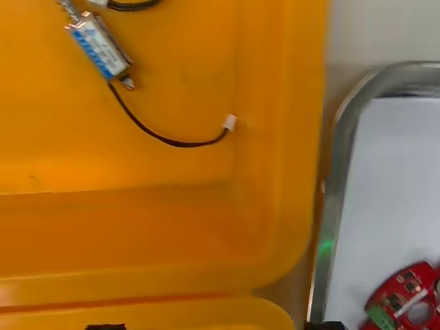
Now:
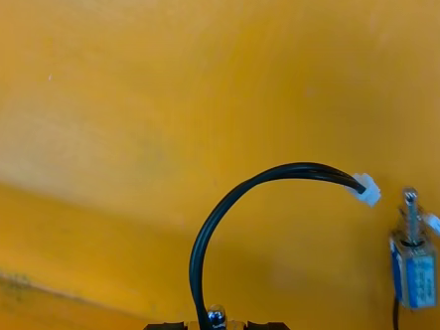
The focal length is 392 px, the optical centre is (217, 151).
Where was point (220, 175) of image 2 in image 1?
out of view
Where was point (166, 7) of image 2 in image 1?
out of view
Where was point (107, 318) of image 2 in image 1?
out of view
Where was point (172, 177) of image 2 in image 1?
out of view
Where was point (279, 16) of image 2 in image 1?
out of view
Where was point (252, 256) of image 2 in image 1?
out of view
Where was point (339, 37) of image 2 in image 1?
out of view
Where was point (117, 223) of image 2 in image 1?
out of view
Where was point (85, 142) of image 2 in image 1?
out of view
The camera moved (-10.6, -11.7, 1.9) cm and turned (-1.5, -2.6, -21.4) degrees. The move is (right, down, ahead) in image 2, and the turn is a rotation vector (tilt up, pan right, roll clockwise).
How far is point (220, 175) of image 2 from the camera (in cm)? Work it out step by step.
Match in image 1: out of view, so can't triangulate
Depth by eye ≈ 15.9 cm
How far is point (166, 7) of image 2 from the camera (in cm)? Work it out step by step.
Match in image 1: out of view, so can't triangulate
Depth by eye ≈ 13.5 cm
